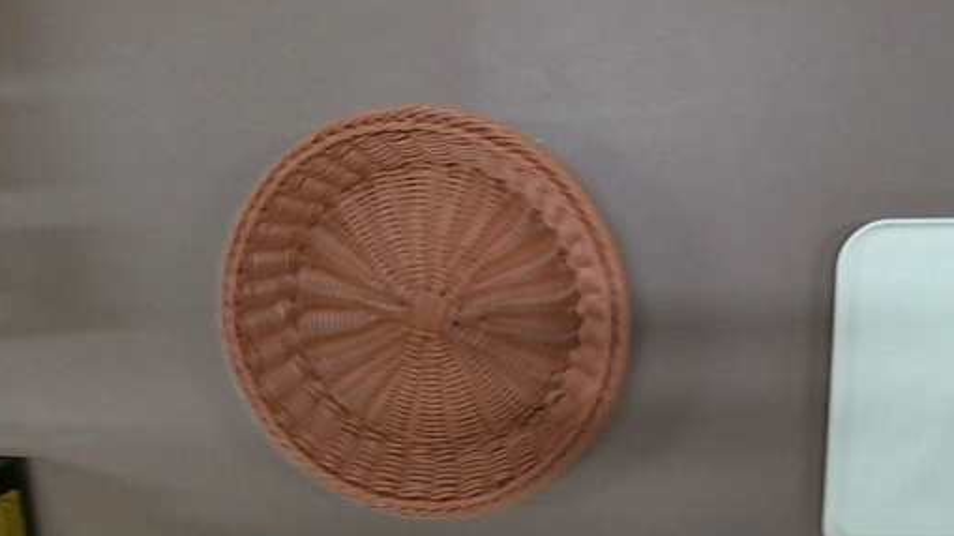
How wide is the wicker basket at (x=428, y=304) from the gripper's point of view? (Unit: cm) 28.9
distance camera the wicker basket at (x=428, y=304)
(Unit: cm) 54.7
